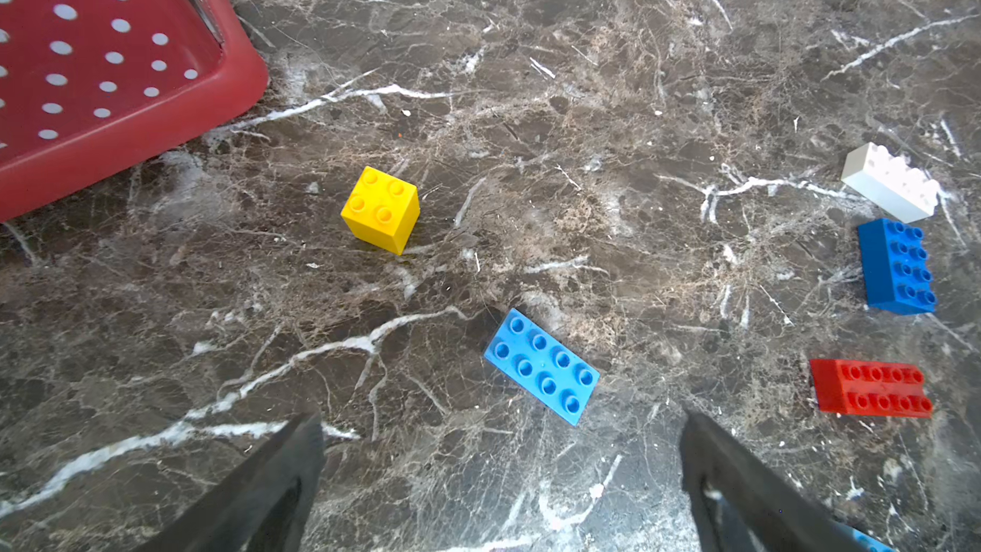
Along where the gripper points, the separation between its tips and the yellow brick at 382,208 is 121 mm.
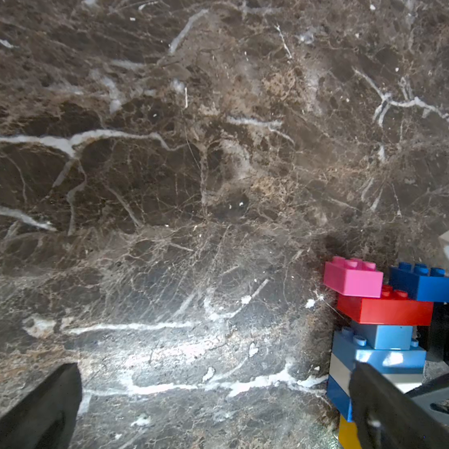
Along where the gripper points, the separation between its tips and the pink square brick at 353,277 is 109 mm.
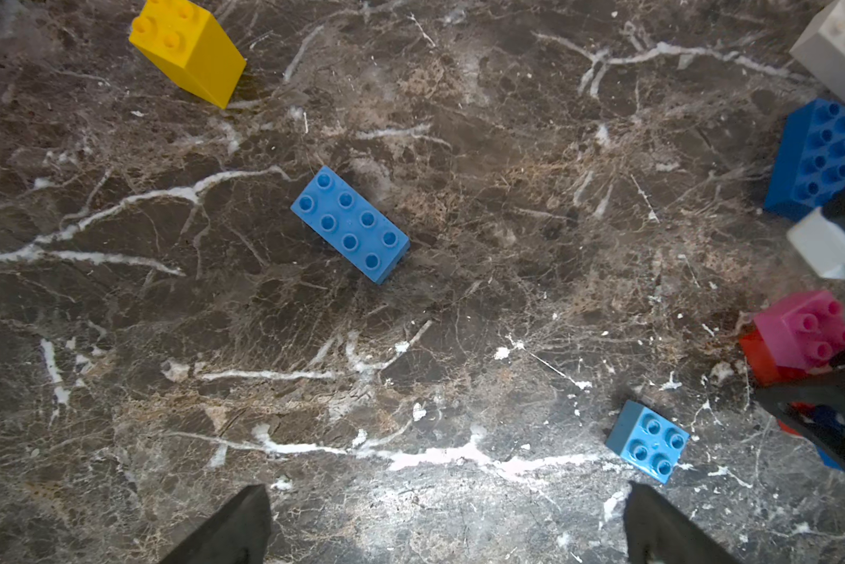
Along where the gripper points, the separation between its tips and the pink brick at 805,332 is 104 mm.
